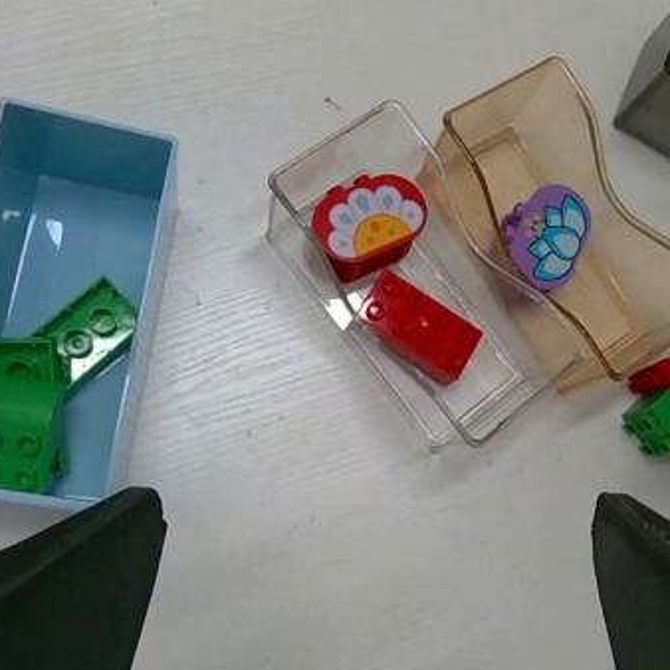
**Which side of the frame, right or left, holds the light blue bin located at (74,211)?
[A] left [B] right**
A

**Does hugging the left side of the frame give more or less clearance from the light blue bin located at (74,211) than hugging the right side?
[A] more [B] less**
B

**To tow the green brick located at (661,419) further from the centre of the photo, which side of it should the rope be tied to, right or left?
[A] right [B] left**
A

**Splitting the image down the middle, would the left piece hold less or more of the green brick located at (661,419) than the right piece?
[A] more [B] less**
B

